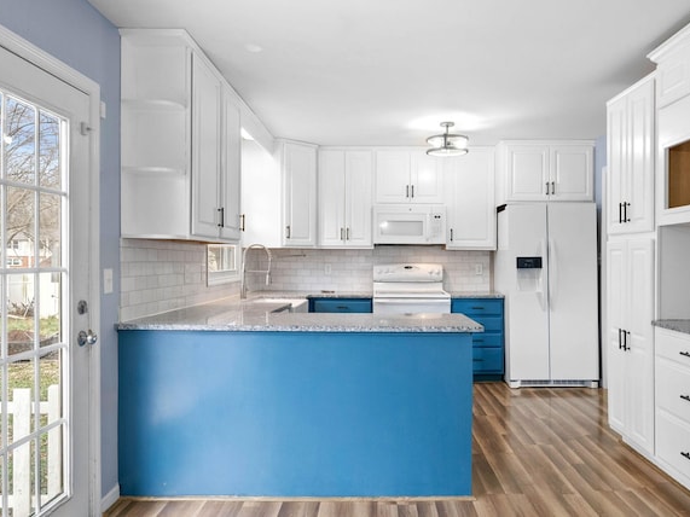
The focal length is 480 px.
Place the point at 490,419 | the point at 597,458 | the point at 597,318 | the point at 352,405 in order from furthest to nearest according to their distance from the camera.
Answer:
1. the point at 597,318
2. the point at 490,419
3. the point at 597,458
4. the point at 352,405

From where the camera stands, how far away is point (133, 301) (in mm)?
2601

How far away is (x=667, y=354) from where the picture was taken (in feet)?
8.53

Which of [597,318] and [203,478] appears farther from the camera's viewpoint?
[597,318]

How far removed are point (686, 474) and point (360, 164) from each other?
365 cm

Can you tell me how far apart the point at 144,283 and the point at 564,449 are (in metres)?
2.75

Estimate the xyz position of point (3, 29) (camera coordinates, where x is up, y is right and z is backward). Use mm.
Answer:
(783, -1169, -1669)

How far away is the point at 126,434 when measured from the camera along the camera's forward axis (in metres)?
2.47

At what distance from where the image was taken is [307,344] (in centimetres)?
245

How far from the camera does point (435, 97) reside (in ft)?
11.2

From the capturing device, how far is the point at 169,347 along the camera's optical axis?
2.47 metres

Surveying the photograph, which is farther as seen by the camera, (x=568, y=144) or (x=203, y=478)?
(x=568, y=144)

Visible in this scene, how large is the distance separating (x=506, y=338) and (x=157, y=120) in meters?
3.65

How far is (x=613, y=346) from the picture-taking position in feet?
10.4

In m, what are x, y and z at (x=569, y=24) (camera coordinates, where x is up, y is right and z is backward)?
(1.16, 1.11, -2.39)

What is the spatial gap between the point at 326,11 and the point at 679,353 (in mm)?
2473

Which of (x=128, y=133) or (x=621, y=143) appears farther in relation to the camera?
(x=621, y=143)

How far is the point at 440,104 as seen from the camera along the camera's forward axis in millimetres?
3592

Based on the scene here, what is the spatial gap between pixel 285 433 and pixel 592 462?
1846 millimetres

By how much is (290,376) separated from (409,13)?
6.09 ft

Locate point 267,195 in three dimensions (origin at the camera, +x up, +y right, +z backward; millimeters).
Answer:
(615, -748, -4696)

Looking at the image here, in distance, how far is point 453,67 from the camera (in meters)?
2.91

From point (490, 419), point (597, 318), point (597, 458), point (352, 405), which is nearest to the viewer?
point (352, 405)
